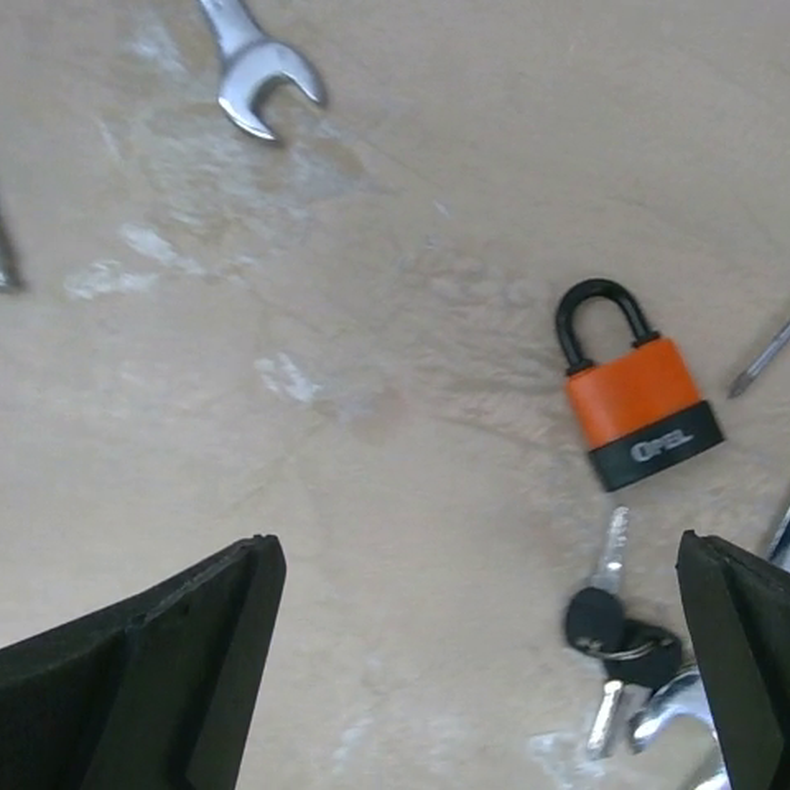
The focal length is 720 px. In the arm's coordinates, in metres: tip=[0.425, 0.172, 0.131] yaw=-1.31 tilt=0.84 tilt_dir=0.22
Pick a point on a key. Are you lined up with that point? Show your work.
Key: pixel (644, 665)
Going straight down, the gripper lands at: (470, 485)
Gap right in the picture ≈ 0.062 m
Gap up in the picture ≈ -0.064 m
Picture right, in the arm's axes = (cos(yaw), sin(yaw)) = (cos(-1.31), sin(-1.31)) = (0.258, -0.966)
Picture up, in the arm's axes = (-sin(yaw), cos(yaw)) = (0.966, 0.258)
Move = gap right · picture right + gap up · picture up = 0.062 · (0.258, -0.966) + (-0.064) · (0.966, 0.258) = (-0.046, -0.076) m
Goal = tip + move = (0.425, 0.172) + (-0.046, -0.076) = (0.379, 0.096) m
Length of the move = √((-0.046)² + (-0.076)²) = 0.089 m
Lined up (within 0.02 m)? 0.089 ≥ 0.02, so no
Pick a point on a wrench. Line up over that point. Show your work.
Wrench: pixel (260, 61)
Going straight down, the gripper lands at: (470, 485)
Gap right in the picture ≈ -0.077 m
Gap up in the picture ≈ 0.154 m
Picture right, in the arm's axes = (cos(yaw), sin(yaw)) = (cos(-1.31), sin(-1.31)) = (0.258, -0.966)
Picture up, in the arm's axes = (-sin(yaw), cos(yaw)) = (0.966, 0.258)
Move = gap right · picture right + gap up · picture up = -0.077 · (0.258, -0.966) + 0.154 · (0.966, 0.258) = (0.129, 0.114) m
Goal = tip + move = (0.425, 0.172) + (0.129, 0.114) = (0.554, 0.286) m
Length of the move = √(0.129² + 0.114²) = 0.172 m
Lined up to begin with (within 0.02 m)? 0.172 ≥ 0.02, so no
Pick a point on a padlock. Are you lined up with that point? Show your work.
Padlock: pixel (649, 423)
Going straight down, the gripper lands at: (470, 485)
Gap right in the picture ≈ 0.060 m
Gap up in the picture ≈ 0.022 m
Picture right, in the arm's axes = (cos(yaw), sin(yaw)) = (cos(-1.31), sin(-1.31)) = (0.258, -0.966)
Picture up, in the arm's axes = (-sin(yaw), cos(yaw)) = (0.966, 0.258)
Move = gap right · picture right + gap up · picture up = 0.060 · (0.258, -0.966) + 0.022 · (0.966, 0.258) = (0.037, -0.052) m
Goal = tip + move = (0.425, 0.172) + (0.037, -0.052) = (0.462, 0.120) m
Length of the move = √(0.037² + (-0.052)²) = 0.064 m
Lined up (within 0.02 m)? 0.064 ≥ 0.02, so no
